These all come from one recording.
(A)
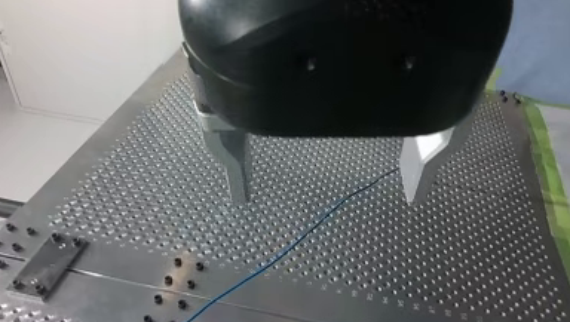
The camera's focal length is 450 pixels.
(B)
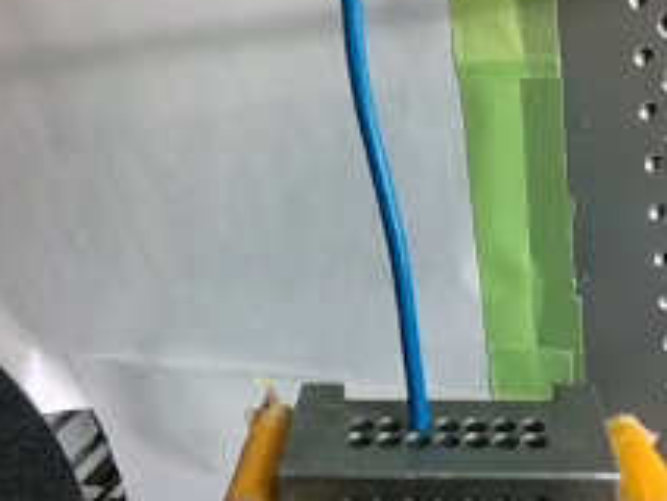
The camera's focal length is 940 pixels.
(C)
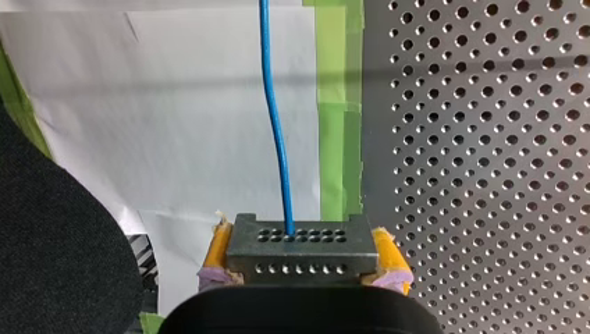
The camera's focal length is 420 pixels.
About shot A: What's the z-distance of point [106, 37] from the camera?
174.5 centimeters

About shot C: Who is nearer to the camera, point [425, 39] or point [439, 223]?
Point [425, 39]

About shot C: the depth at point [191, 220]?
53.3 centimeters

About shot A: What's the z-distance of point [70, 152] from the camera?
187.7 centimeters

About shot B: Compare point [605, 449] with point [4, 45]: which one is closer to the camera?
Point [605, 449]

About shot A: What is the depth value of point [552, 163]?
84.3 centimeters

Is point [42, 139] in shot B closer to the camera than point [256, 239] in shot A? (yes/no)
Yes

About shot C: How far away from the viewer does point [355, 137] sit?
38.4 centimeters

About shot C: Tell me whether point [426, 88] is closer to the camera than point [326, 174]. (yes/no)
Yes

